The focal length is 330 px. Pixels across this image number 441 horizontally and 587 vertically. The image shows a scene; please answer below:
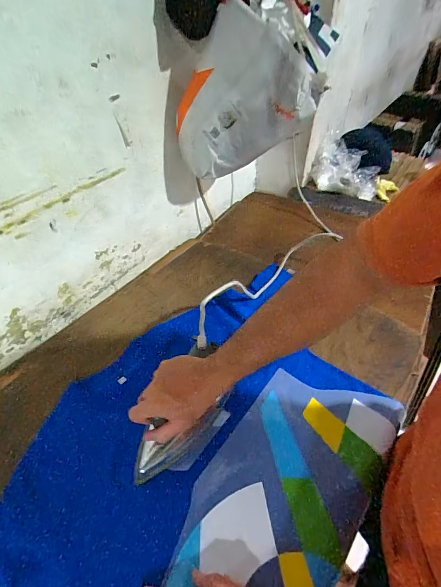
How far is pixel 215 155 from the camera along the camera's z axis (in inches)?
27.68

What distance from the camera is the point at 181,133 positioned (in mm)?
682

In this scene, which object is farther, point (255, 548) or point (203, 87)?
point (203, 87)

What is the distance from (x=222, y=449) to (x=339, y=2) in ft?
3.236

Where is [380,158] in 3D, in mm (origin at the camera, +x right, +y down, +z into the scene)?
(990, -832, 2035)

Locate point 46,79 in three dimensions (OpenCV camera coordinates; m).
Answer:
(-0.262, -0.324, 0.498)

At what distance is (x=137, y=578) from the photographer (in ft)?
1.335

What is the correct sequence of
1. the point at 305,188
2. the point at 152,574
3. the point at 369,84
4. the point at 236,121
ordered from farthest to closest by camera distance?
the point at 369,84 → the point at 305,188 → the point at 236,121 → the point at 152,574

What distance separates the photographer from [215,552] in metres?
0.418

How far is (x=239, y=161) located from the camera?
2.379 ft

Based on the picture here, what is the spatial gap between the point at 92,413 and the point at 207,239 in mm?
553

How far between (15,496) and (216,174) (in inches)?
27.56

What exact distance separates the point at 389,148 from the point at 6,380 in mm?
2308

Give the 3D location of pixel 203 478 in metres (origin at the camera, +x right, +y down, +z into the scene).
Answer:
(-0.026, 0.276, 0.493)

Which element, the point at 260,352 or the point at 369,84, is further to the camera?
the point at 369,84

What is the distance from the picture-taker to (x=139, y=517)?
458 millimetres

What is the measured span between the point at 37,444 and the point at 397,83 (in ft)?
9.439

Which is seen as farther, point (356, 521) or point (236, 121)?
point (236, 121)

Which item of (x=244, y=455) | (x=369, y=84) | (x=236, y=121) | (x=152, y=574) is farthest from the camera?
(x=369, y=84)

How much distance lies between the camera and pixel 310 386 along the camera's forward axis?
1.901ft

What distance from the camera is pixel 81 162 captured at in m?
0.601

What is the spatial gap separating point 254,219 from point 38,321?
63.2 centimetres

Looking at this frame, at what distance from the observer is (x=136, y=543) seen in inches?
17.18
